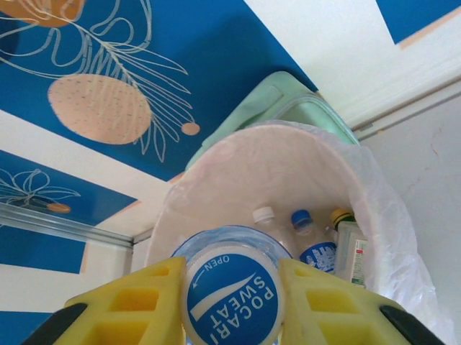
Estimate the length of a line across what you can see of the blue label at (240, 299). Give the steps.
True size ~ 2.3 cm
Opposite edges: (187, 299), (277, 299)
Size in the image = 277 - 187 = 90 px
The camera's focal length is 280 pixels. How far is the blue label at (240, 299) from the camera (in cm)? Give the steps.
Distance from the camera = focal length * true size / size in the image = 280 * 2.3 / 90 = 7.2 cm
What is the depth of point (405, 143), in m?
0.47
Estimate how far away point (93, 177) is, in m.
0.67
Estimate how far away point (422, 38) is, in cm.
40.5
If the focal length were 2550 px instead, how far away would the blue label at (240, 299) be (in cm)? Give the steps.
Distance from the camera = focal length * true size / size in the image = 2550 * 2.3 / 90 = 65.2 cm
